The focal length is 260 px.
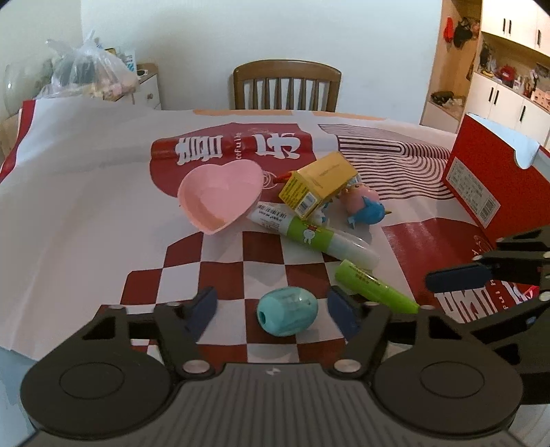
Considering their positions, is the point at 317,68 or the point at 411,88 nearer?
the point at 317,68

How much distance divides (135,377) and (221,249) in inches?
5.91

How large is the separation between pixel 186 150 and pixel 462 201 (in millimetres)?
369

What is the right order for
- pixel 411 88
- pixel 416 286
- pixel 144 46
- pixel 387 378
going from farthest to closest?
1. pixel 411 88
2. pixel 144 46
3. pixel 416 286
4. pixel 387 378

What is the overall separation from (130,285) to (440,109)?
3063mm

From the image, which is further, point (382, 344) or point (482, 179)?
point (482, 179)

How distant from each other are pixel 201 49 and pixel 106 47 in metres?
0.44

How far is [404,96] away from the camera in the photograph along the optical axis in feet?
3.38

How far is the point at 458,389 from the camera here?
0.04m

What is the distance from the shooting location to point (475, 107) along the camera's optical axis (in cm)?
162.2

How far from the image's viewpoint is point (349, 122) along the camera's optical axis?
0.43 meters

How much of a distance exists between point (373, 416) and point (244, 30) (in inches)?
43.99

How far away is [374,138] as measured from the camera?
0.34 metres

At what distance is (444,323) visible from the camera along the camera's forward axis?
0.07 meters

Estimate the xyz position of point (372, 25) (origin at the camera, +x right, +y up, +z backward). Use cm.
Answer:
(42.7, 87.4, -78.2)

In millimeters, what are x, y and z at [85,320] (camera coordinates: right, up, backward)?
(-142, -69, -147)

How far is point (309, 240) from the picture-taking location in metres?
0.20

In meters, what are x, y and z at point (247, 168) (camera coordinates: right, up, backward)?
(-0.020, 0.049, -0.205)

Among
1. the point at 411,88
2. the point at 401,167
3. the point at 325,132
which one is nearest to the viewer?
the point at 401,167

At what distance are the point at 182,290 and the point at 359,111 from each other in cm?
119.2

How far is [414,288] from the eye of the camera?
0.18m

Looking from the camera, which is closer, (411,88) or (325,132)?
(325,132)

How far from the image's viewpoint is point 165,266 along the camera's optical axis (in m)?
0.19
